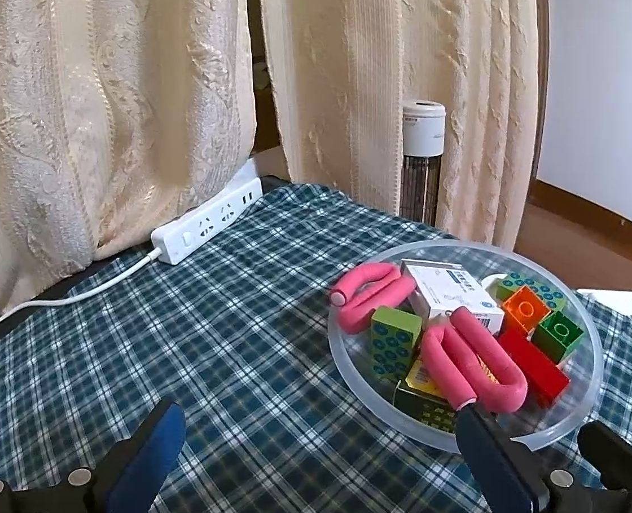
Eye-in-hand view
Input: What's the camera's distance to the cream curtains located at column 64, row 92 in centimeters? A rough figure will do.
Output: 28 centimeters
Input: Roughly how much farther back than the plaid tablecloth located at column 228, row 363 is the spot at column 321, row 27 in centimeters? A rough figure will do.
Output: 21 centimeters
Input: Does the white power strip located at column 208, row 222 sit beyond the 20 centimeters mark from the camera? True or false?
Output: true
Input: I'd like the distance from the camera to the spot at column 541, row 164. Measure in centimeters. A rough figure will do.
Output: 203 centimeters
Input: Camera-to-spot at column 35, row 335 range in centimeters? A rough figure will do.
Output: 32 centimeters
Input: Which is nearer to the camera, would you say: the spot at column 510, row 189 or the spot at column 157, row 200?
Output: the spot at column 157, row 200
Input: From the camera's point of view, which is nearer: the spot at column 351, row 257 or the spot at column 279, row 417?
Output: the spot at column 279, row 417
